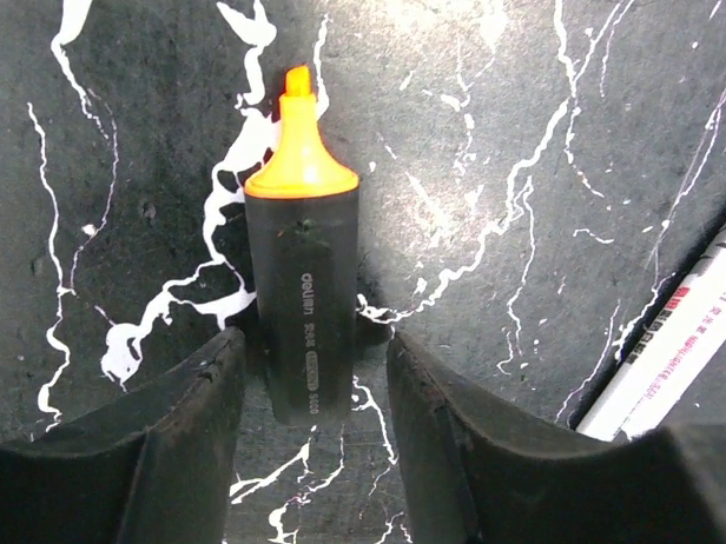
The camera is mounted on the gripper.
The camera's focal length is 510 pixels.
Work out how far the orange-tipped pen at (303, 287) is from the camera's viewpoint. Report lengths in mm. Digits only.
125
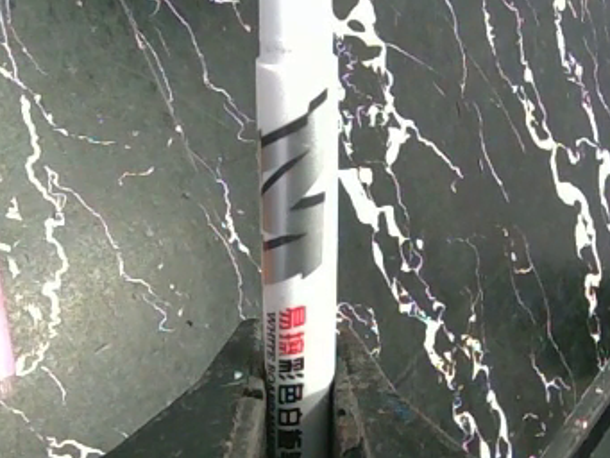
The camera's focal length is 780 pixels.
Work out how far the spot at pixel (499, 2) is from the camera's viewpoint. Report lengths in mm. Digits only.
379
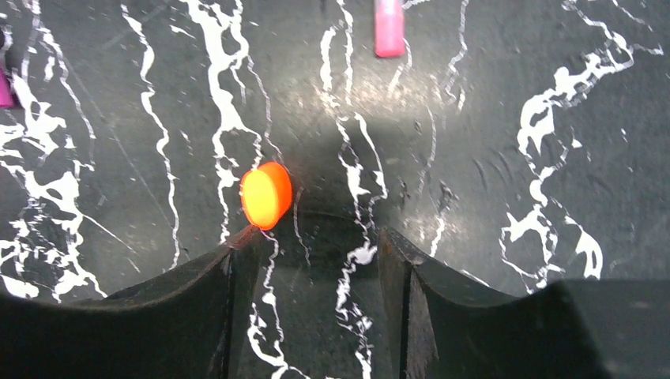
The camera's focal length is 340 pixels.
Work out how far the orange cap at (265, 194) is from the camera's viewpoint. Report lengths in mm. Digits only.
145
